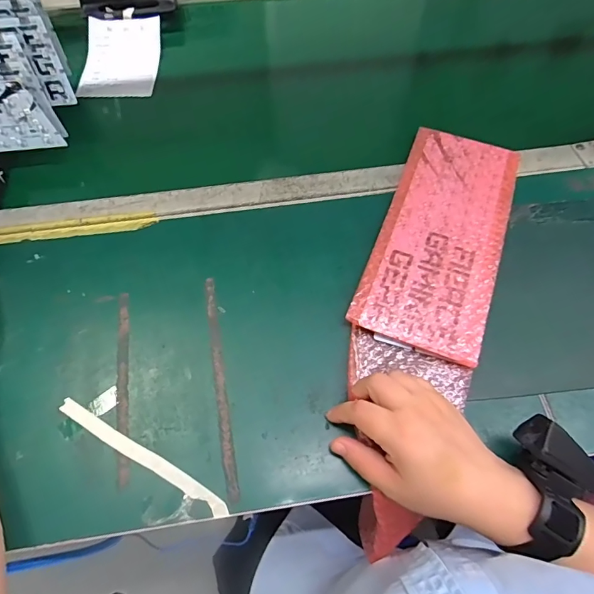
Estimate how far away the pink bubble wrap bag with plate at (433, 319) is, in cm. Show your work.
Edges: (479, 141), (366, 555)
Physical span ≈ 44.2 cm
Span in pixels = √((479 − 366)² + (555 − 141)²) = 429 px
Focal length ≈ 420 px
Distance from the camera = focal length × physical span / span in pixels = 420 × 44.2 / 429 = 43.3 cm
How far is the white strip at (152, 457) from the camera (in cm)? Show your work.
Edges: (63, 402), (229, 515)
Physical span ≈ 16.7 cm
Span in pixels = √((229 − 63)² + (515 − 402)²) = 201 px
Distance from the camera = focal length × physical span / span in pixels = 420 × 16.7 / 201 = 34.9 cm
